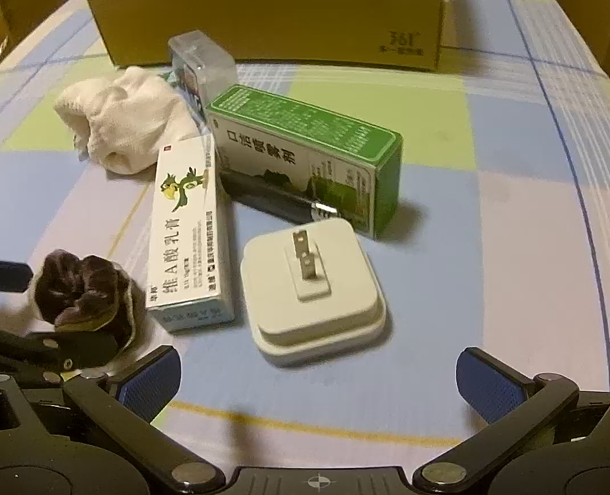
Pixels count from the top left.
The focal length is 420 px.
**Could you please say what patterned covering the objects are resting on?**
A checked, pastel-coloured cloth

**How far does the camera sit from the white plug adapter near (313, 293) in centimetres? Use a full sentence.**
The white plug adapter near (313, 293) lies at roughly 19.1 centimetres from the camera.

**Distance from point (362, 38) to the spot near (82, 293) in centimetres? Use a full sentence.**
The estimated distance from point (362, 38) to the spot near (82, 293) is 29.1 centimetres.

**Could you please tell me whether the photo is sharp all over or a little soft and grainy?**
A little soft and grainy

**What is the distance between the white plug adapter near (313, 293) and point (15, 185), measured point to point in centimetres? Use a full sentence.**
Measured point to point, the white plug adapter near (313, 293) and point (15, 185) are 30.3 centimetres apart.

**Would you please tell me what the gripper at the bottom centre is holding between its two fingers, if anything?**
The gripper is not holding anything between its two fingers.

